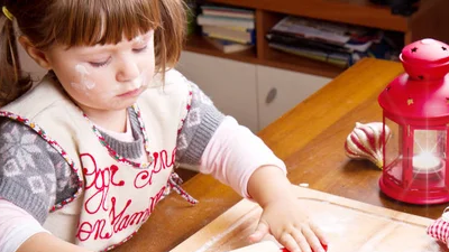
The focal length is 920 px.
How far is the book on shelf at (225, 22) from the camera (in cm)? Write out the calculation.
Edge pixels: (197, 19), (254, 23)
Actual size ~ 19.8 cm
Size in pixels = sqrt((254 - 197)**2 + (23 - 19)**2) = 57 px
Depth = focal length * actual size / size in pixels = 920 * 19.8 / 57 = 319.6 cm
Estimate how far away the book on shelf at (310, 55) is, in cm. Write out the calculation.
Edge pixels: (269, 46), (360, 58)
Actual size ~ 29.4 cm
Size in pixels = sqrt((360 - 269)**2 + (58 - 46)**2) = 92 px
Depth = focal length * actual size / size in pixels = 920 * 29.4 / 92 = 294.0 cm
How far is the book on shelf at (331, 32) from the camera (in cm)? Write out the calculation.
Edge pixels: (273, 26), (376, 42)
Actual size ~ 33.3 cm
Size in pixels = sqrt((376 - 273)**2 + (42 - 26)**2) = 104 px
Depth = focal length * actual size / size in pixels = 920 * 33.3 / 104 = 294.6 cm
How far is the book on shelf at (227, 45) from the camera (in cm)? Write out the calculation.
Edge pixels: (204, 38), (250, 48)
Actual size ~ 16.5 cm
Size in pixels = sqrt((250 - 204)**2 + (48 - 38)**2) = 47 px
Depth = focal length * actual size / size in pixels = 920 * 16.5 / 47 = 323.0 cm
